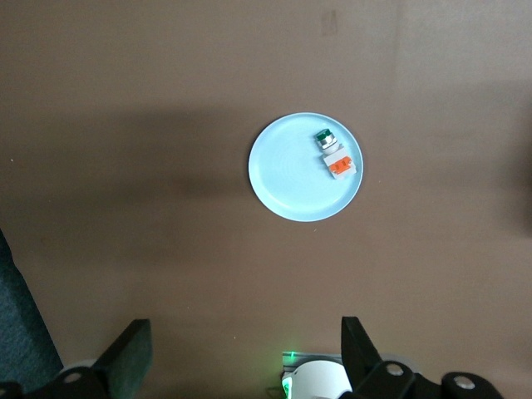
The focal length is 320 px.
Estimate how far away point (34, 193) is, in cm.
61.8
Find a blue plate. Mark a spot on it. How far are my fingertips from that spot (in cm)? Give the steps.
Where the fingertips would meet: pixel (248, 325), depth ≈ 16.4 cm
Blue plate: pixel (293, 182), depth ≈ 54.4 cm
Ahead = object depth - fingertip depth = 54.4 - 16.4 = 38.0 cm
Right of the fingertips ≈ 5.1 cm
Down from the fingertips ≈ -9.7 cm
Total distance = √(ahead² + right² + down²) = √(38.0² + 5.1² + (-9.7)²) = 39.5 cm
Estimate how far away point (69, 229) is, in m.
0.643
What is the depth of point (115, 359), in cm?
11.5
